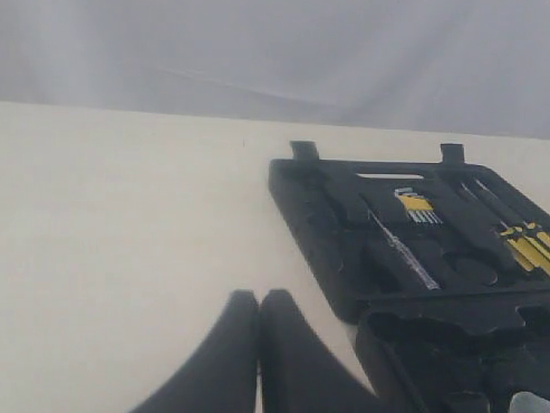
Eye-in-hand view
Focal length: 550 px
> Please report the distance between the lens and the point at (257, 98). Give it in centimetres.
105.9 centimeters
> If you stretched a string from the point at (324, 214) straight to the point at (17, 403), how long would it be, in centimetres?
28.1 centimeters
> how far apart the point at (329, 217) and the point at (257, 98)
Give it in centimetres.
61.6 centimeters
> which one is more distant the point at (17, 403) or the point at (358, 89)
the point at (358, 89)
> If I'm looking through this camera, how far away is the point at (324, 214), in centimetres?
49.0 centimeters
